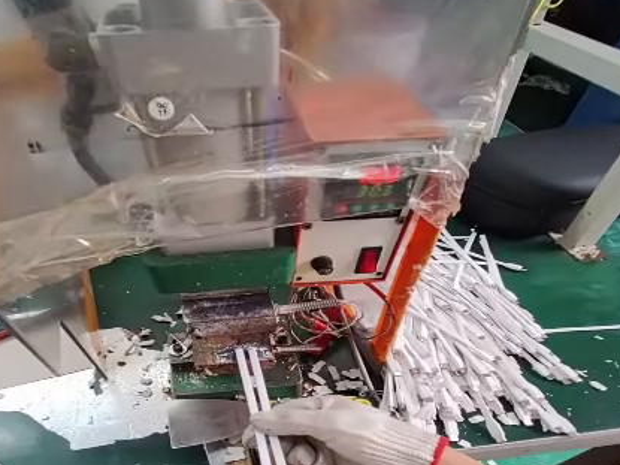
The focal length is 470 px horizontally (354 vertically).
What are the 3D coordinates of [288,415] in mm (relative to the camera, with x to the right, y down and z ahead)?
(-14, 168, 307)

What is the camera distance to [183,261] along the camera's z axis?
30.1 cm

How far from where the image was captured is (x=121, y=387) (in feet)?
1.43

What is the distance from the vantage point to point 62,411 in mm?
402

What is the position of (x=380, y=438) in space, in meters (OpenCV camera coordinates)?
(0.049, 0.177, 0.286)

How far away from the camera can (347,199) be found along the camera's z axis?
11.39 inches

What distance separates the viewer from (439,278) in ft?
2.00

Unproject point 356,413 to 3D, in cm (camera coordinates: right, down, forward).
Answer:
(3.5, 16.4, 30.7)

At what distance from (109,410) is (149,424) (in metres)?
0.05

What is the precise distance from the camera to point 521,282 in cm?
63.3

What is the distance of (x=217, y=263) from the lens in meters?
0.30

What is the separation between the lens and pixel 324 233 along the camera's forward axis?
12.62 inches

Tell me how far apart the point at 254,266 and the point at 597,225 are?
0.54 meters

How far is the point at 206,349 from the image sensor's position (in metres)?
0.39
